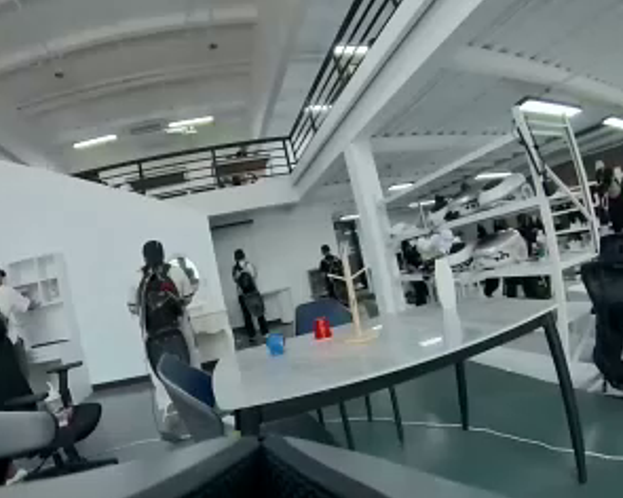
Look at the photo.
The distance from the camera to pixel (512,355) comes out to 8.0 feet.
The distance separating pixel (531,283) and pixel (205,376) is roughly 12.4 feet.
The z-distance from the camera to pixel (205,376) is 3.7 feet.
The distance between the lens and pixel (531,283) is 11.3 feet.
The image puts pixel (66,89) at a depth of 18.5 feet.
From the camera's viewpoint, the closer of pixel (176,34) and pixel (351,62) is pixel (351,62).
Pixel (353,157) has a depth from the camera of 12.4 feet.
